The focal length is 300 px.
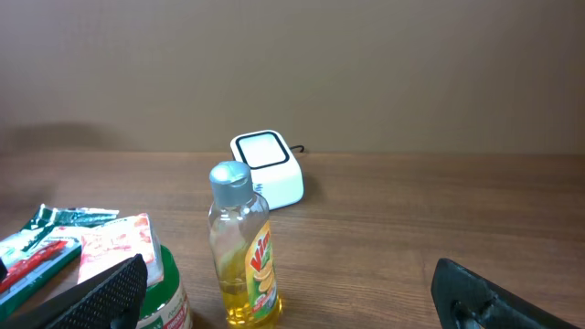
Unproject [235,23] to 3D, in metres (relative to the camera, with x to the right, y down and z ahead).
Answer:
(-0.100, -0.260, 0.546)

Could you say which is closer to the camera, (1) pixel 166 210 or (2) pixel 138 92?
(1) pixel 166 210

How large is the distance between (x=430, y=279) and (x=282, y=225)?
19.7 cm

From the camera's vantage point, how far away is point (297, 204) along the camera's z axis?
467 mm

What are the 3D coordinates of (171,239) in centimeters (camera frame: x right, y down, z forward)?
(-16.5, 10.6, 41.2)

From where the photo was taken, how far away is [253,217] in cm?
23.0

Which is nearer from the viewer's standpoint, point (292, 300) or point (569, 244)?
point (292, 300)

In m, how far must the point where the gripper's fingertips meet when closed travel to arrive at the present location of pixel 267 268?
0.165

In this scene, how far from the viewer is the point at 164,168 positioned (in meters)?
0.626

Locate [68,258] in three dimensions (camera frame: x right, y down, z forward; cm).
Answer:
(-28.5, 12.1, 37.8)

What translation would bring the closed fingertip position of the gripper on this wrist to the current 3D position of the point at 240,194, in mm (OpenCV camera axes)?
(-36, -12, 126)

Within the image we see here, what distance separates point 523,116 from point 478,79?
0.361 feet

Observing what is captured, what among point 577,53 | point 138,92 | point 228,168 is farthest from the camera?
point 138,92

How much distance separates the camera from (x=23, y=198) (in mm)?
551

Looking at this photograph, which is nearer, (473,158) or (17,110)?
(473,158)

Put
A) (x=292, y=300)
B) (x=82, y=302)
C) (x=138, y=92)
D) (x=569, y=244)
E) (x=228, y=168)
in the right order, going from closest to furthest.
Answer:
(x=82, y=302)
(x=228, y=168)
(x=292, y=300)
(x=569, y=244)
(x=138, y=92)

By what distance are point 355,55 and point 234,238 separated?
0.427 meters

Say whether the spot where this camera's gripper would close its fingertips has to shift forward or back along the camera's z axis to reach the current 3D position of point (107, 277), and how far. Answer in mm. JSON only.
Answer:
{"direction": "back", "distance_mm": 19}

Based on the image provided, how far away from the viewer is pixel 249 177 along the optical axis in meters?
0.224

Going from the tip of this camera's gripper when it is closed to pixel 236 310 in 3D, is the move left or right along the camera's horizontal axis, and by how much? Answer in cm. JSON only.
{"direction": "left", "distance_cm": 4.6}

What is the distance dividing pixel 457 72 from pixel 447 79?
0.018 meters

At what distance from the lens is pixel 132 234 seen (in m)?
0.247

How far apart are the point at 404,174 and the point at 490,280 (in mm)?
241

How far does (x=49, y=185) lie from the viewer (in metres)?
0.591

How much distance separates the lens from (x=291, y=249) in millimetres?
376

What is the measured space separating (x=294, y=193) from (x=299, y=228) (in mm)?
67

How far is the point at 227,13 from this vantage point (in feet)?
1.775
